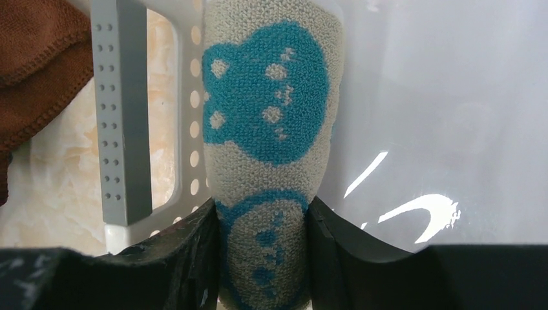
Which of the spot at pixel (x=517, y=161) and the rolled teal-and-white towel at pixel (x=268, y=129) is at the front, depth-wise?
The rolled teal-and-white towel at pixel (x=268, y=129).
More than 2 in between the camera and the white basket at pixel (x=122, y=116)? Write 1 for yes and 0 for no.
1
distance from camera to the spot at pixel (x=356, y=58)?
About 14.6 cm.
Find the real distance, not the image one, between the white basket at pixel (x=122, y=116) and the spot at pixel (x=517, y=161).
About 18.4 cm.
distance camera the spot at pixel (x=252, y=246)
About 10.5 cm.
